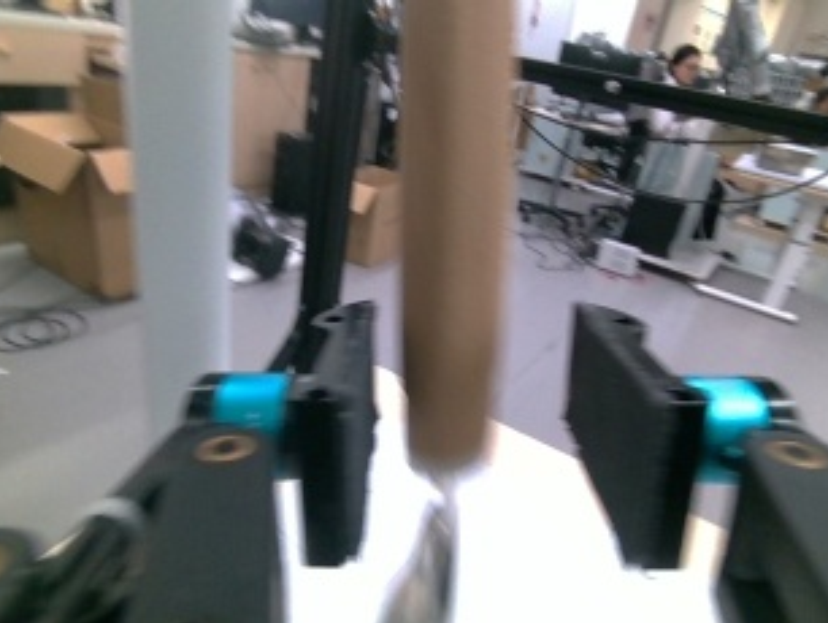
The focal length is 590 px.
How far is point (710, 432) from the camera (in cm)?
7.4
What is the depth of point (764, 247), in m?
4.06
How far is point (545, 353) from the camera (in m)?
2.16
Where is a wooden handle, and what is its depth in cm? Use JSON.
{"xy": [458, 33], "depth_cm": 8.0}
